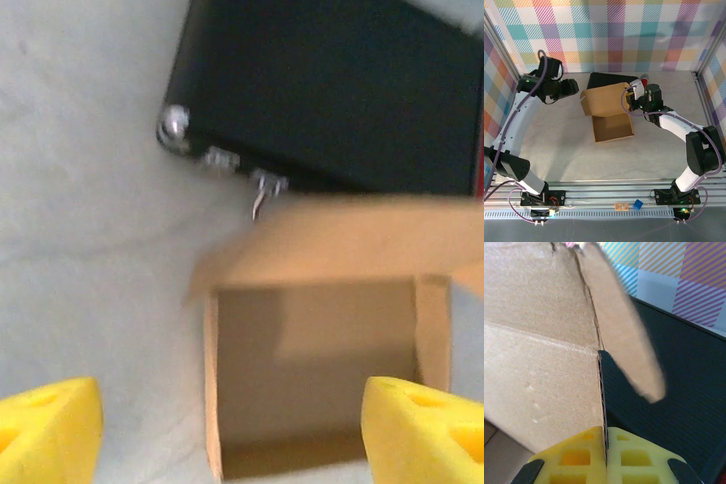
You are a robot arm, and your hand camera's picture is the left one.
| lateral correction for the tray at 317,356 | Right: 79 mm |
